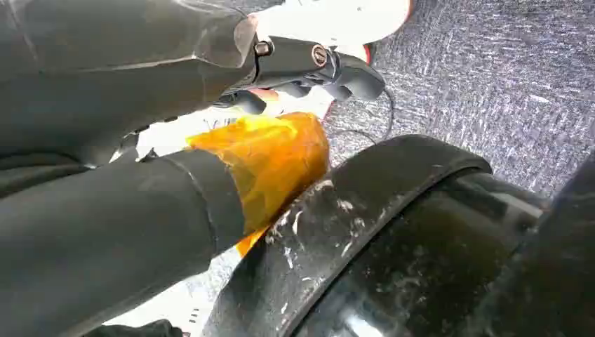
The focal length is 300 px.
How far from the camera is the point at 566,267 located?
0.124 ft

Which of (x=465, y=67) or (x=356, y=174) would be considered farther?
(x=465, y=67)

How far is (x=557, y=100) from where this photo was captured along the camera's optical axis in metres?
0.390

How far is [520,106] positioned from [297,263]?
0.489 meters

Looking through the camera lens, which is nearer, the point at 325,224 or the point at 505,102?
the point at 325,224

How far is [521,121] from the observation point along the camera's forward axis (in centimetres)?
41.7

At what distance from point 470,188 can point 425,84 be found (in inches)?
19.88

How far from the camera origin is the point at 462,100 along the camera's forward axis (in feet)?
1.545

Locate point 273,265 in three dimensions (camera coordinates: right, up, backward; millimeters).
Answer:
(-5, -17, -54)

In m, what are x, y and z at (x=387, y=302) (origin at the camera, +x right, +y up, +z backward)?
(0.013, -0.020, -0.046)

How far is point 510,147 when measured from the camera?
0.426 meters

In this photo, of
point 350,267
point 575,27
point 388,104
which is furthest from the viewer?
point 388,104

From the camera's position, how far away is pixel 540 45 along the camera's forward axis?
1.318 ft

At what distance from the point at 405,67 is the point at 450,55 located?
0.255 feet

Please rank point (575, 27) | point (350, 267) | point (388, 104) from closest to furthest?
point (350, 267) < point (575, 27) < point (388, 104)

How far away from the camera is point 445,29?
48.4 centimetres

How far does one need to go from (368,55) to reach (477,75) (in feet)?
0.659

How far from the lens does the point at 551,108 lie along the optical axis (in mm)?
395

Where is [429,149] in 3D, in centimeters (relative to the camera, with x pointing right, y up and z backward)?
(2.9, 0.5, -6.8)

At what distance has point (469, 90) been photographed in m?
0.463

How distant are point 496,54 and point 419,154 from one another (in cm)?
48.1

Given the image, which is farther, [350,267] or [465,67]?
[465,67]

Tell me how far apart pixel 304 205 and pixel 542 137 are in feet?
1.556
